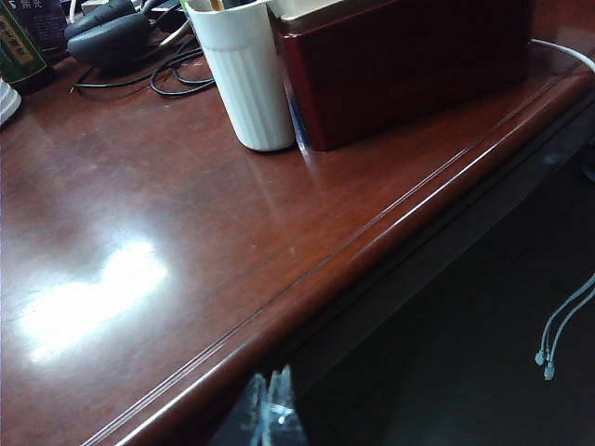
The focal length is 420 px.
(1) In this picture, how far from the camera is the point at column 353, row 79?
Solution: 10.5 in
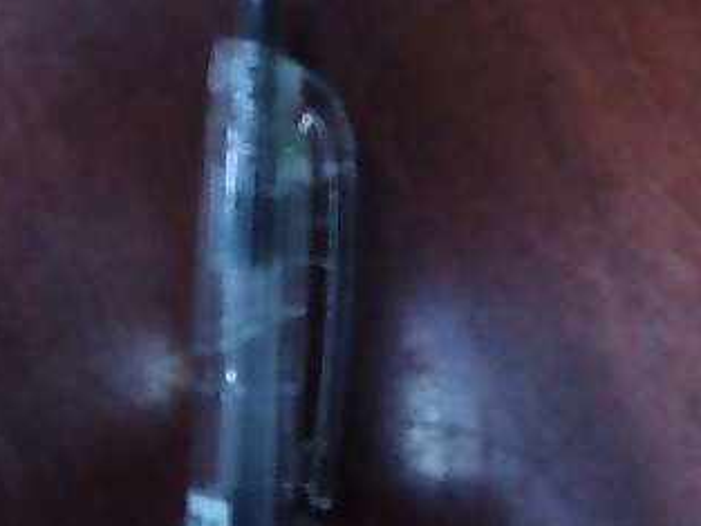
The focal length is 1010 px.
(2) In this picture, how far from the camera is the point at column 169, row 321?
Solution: 4.1 in
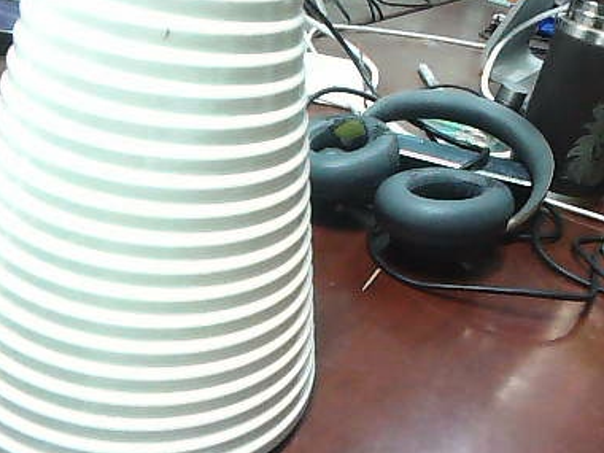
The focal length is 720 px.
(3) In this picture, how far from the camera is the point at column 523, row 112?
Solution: 24.8 in
